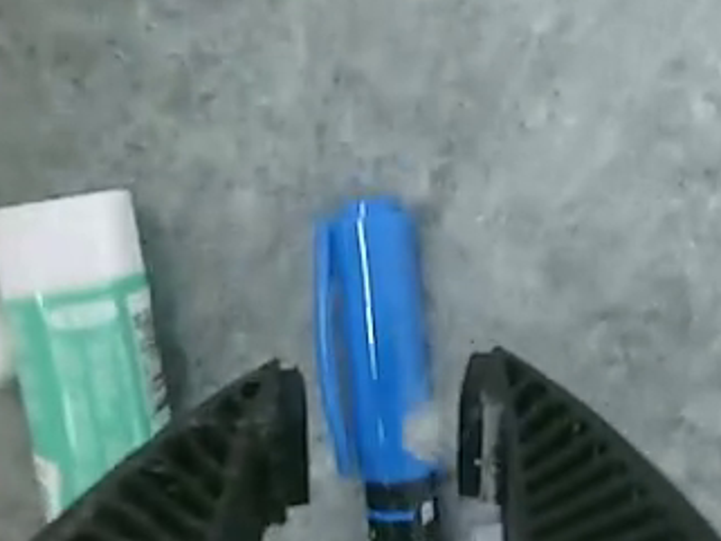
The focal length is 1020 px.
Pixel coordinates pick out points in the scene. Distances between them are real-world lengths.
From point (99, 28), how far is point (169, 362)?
50mm

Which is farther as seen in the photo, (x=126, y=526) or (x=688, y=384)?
(x=688, y=384)

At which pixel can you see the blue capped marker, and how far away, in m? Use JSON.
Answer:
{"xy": [369, 326], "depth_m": 0.141}

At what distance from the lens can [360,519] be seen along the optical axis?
0.155 meters

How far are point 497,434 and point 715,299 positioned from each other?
0.167 ft

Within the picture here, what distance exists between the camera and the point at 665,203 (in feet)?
0.491

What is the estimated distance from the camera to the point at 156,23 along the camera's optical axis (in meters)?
0.150

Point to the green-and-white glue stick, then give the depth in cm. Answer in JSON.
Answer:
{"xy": [84, 364], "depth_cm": 13.7}

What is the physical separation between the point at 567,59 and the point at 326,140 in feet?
0.122

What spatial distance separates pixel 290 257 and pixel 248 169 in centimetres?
1.4

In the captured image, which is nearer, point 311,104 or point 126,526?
point 126,526

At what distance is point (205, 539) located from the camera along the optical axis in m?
0.100

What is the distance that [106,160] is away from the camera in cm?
15.2

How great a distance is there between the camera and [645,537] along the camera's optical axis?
9.8cm

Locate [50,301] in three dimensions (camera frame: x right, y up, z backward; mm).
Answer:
(-41, -4, -137)

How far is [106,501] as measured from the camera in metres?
0.104

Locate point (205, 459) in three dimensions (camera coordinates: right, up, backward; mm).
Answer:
(-17, -21, -112)

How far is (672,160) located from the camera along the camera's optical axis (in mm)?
149
